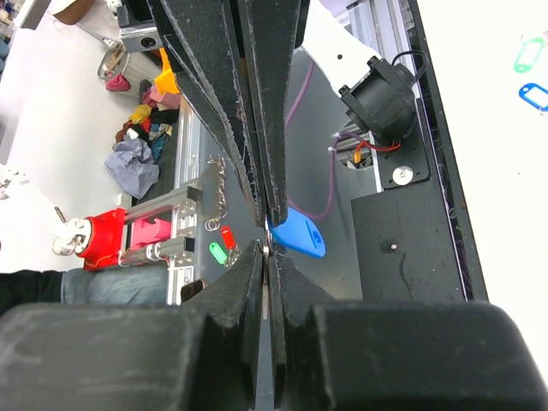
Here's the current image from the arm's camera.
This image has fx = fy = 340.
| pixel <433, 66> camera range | 52.1 centimeters |
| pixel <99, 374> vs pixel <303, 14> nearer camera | Pixel <99, 374> |
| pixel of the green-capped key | <528, 53> |
